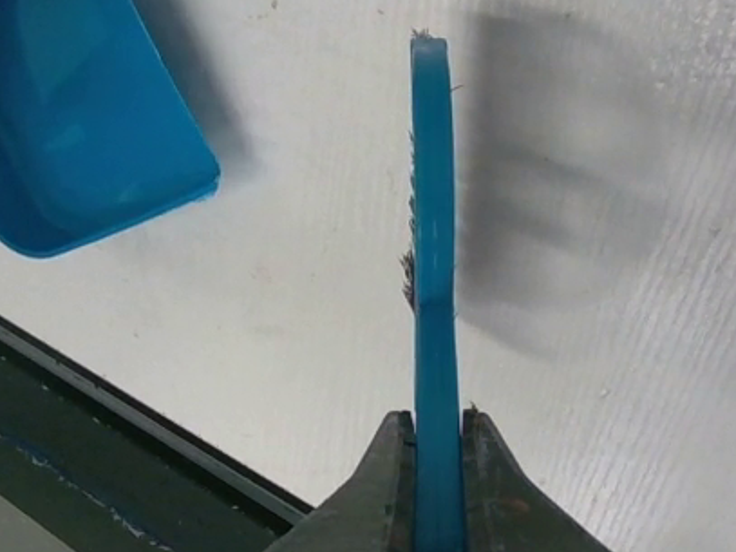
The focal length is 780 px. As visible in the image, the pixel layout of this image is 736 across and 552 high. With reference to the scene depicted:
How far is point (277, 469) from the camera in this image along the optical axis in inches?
14.48

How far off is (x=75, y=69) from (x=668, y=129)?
243mm

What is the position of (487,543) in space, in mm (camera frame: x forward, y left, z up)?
(81, -13, -29)

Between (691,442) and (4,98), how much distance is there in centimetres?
32.5

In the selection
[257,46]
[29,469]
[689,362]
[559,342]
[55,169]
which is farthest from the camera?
[29,469]

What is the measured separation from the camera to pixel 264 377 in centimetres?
35.0

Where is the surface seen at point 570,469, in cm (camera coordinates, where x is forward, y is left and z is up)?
(26.8, -7.2, -6.9)

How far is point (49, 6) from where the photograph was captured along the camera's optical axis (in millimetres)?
338

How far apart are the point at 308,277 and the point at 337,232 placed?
0.088 feet

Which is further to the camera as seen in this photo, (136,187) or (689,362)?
(136,187)

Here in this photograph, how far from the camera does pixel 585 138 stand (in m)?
0.227

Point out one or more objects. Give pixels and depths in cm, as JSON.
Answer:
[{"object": "dustpan", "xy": [55, 75], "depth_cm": 34.8}]

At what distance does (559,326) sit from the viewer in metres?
0.253

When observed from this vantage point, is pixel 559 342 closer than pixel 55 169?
Yes

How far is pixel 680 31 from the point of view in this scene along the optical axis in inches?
7.96

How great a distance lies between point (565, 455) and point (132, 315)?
8.94 inches

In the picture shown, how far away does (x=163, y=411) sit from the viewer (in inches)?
15.99

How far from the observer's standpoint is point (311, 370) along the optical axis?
33.0 centimetres
